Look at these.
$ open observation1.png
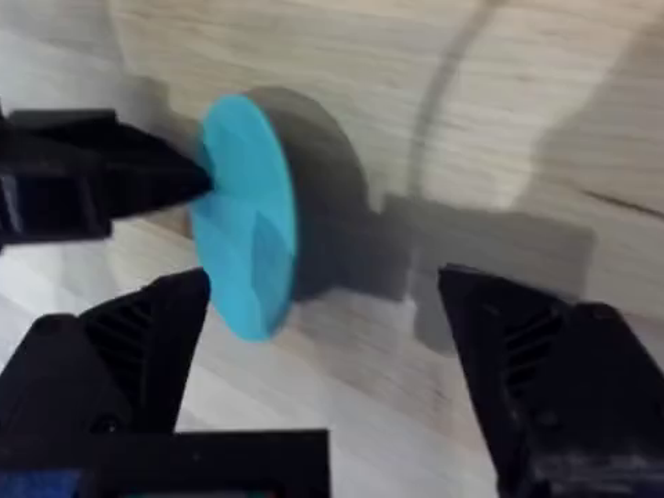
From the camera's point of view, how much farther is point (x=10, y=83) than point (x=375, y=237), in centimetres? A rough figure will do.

10 centimetres

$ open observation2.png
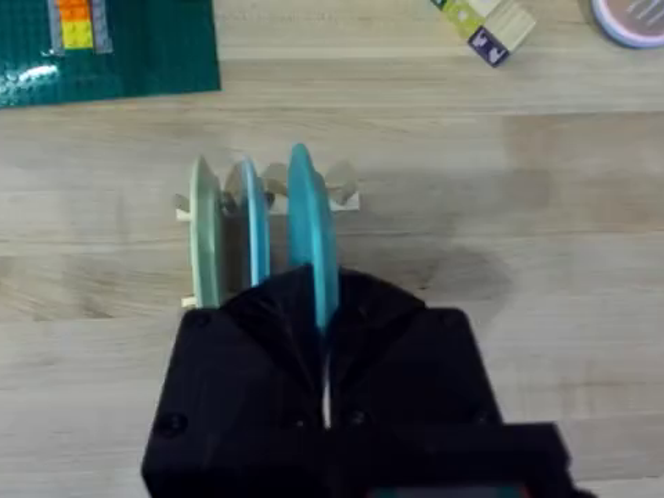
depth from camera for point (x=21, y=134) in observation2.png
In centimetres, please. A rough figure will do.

35 centimetres

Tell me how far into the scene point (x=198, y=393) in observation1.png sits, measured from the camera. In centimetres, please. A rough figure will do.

35 centimetres

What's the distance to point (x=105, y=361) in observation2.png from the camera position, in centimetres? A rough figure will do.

35 centimetres

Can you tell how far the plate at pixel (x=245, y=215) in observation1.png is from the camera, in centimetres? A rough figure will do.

24 centimetres

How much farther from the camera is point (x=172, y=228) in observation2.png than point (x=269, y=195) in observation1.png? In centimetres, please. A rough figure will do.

14 centimetres

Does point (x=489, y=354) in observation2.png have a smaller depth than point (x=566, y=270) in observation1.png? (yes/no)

no

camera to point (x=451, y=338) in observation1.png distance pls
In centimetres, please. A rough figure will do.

24 centimetres

